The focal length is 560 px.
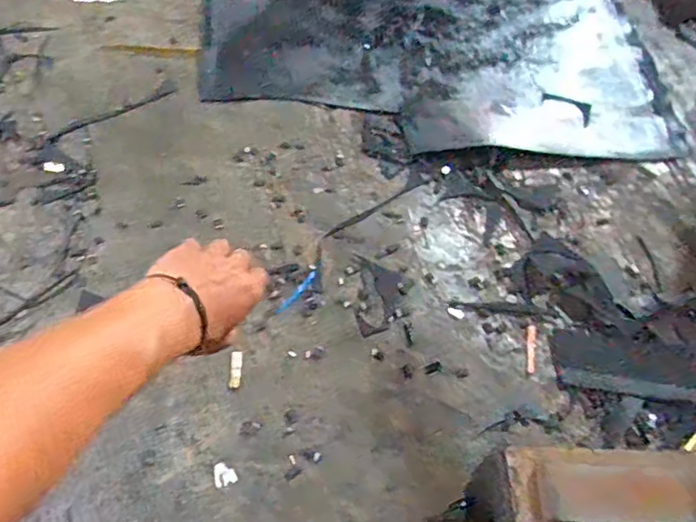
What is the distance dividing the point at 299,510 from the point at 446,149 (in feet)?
1.691

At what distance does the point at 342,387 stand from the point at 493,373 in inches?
6.99

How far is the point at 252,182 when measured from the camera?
75.0 cm

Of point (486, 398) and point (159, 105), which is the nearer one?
point (486, 398)

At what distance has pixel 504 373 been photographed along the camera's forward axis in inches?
26.73

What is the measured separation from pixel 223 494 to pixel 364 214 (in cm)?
38.3

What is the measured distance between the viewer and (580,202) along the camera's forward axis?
2.707 ft

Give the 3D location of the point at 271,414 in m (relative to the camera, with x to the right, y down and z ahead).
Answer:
(-0.085, 0.167, 0.609)

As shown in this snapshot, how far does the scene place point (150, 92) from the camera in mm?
784

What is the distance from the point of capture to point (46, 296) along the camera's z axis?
2.091 feet

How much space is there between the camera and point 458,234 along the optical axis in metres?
0.770

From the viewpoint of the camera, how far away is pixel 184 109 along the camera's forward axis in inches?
30.62

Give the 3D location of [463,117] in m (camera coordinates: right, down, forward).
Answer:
(0.165, -0.212, 0.851)

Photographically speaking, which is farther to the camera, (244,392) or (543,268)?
(543,268)

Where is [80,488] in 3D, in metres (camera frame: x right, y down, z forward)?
(-0.274, 0.233, 0.545)

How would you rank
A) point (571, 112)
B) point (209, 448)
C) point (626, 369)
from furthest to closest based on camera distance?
point (571, 112)
point (626, 369)
point (209, 448)

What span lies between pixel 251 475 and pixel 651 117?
0.743m

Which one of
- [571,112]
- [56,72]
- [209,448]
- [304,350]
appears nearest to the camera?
[209,448]

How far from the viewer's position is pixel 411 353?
0.671m

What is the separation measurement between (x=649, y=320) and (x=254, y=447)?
19.58 inches

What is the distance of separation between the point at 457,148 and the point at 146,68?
1.547 ft

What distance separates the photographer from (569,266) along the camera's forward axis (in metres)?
0.768

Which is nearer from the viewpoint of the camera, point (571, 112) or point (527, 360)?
point (527, 360)
